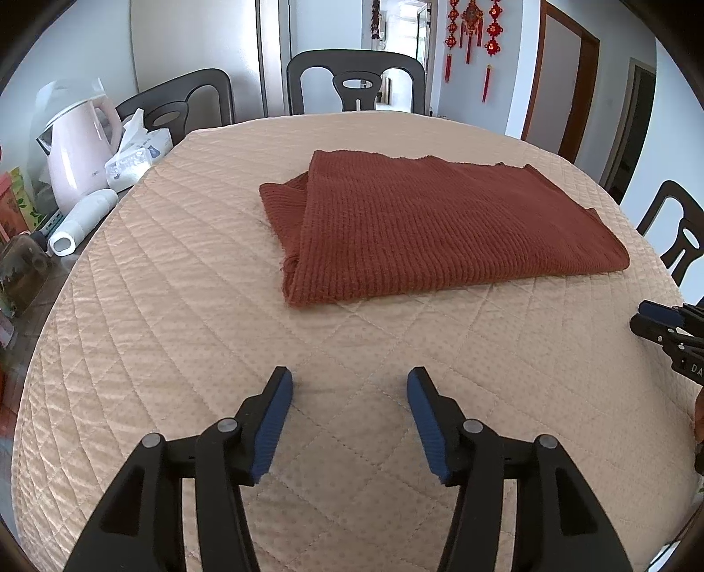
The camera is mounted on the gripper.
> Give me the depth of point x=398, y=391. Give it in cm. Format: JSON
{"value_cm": 12.1}
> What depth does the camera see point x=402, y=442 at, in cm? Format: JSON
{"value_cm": 10.5}
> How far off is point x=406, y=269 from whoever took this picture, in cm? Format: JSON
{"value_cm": 15.9}
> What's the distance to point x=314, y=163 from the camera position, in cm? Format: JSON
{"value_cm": 23.8}
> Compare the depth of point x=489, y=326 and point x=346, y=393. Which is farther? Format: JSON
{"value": "point x=489, y=326"}
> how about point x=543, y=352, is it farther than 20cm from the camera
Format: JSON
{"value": false}
